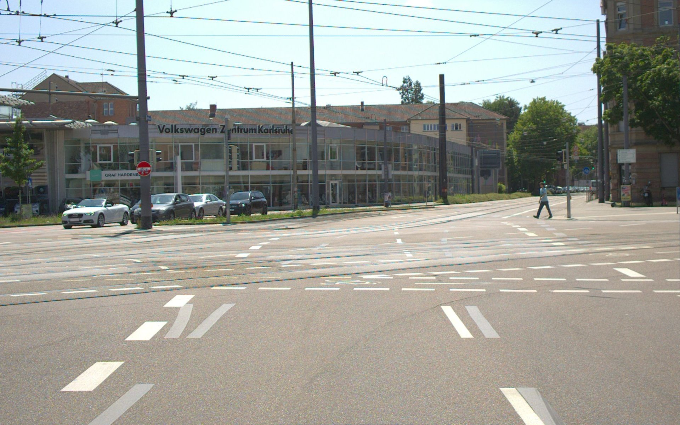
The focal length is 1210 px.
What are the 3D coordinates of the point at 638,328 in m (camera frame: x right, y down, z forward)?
(3.25, 1.29, 13.14)

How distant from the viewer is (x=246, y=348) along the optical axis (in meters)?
11.6

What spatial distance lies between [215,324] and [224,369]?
2977mm

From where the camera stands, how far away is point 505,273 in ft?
65.3

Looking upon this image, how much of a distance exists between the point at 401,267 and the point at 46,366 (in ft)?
36.1

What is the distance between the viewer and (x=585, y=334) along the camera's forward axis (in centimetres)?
1277

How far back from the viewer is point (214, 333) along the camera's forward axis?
42.0 ft

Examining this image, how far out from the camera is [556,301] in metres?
15.8

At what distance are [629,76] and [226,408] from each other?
2691 inches

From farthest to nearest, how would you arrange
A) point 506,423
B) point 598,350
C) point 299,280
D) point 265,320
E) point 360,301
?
point 299,280 > point 360,301 > point 265,320 > point 598,350 > point 506,423

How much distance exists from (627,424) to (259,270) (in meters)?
13.4

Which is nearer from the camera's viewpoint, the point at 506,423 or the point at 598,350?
the point at 506,423

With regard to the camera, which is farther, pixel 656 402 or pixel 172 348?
pixel 172 348

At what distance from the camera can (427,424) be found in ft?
26.4

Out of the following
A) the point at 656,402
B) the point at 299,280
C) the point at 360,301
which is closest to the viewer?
the point at 656,402

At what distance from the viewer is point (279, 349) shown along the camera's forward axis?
38.2ft

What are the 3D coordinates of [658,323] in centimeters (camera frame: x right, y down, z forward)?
(361, 129, 1365)

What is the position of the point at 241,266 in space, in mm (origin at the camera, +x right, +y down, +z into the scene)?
(-1779, 1068, 22447)

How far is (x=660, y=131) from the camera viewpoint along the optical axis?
77293mm

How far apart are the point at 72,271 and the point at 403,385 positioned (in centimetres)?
1323

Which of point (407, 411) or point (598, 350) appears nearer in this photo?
point (407, 411)

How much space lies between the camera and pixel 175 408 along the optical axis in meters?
8.70

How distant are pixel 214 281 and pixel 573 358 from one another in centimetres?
859
